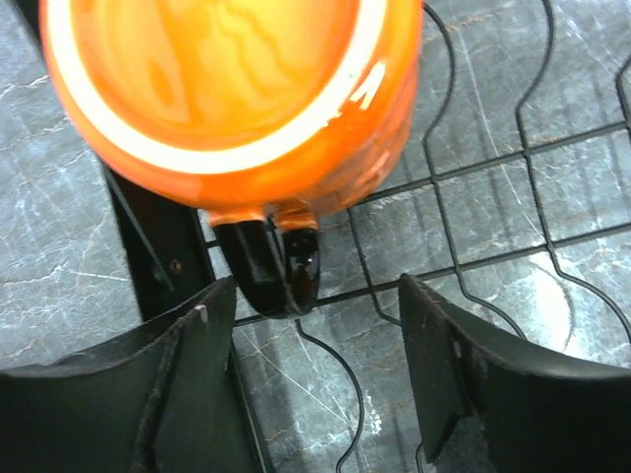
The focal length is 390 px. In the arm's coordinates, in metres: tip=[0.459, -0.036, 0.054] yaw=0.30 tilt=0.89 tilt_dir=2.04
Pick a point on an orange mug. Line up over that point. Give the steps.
Orange mug: at (227, 89)
Spot straight below the gripper: (316, 286)
Offset right in the picture ≈ -0.002 m
Offset up in the picture ≈ 0.050 m
Picture right, in the arm's axes = (cos(yaw), sin(yaw)) = (cos(0.30), sin(0.30)) = (0.955, 0.296)
Picture up, in the arm's axes = (-sin(yaw), cos(yaw)) = (-0.296, 0.955)
Move = offset right × picture right + offset up × picture up = -0.002 × (0.955, 0.296) + 0.050 × (-0.296, 0.955) = (-0.017, 0.047) m
New position = tip + move = (0.459, -0.036) + (-0.017, 0.047) = (0.442, 0.011) m
Distance to move = √((-0.017)² + 0.047²) = 0.050 m
Lined up already (within 0.02 m)? 0.050 ≥ 0.02, so no
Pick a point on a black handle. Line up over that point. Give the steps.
Black handle: at (271, 266)
Spot straight below the gripper: (316, 286)
Offset right in the picture ≈ -0.001 m
Offset up in the picture ≈ 0.012 m
Picture right, in the arm's axes = (cos(yaw), sin(yaw)) = (cos(0.30), sin(0.30)) = (0.955, 0.296)
Picture up, in the arm's axes = (-sin(yaw), cos(yaw)) = (-0.296, 0.955)
Move = offset right × picture right + offset up × picture up = -0.001 × (0.955, 0.296) + 0.012 × (-0.296, 0.955) = (-0.005, 0.011) m
New position = tip + move = (0.459, -0.036) + (-0.005, 0.011) = (0.454, -0.025) m
Distance to move = √((-0.005)² + 0.011²) = 0.012 m
Lined up already (within 0.02 m)? 0.012 < 0.02, so yes
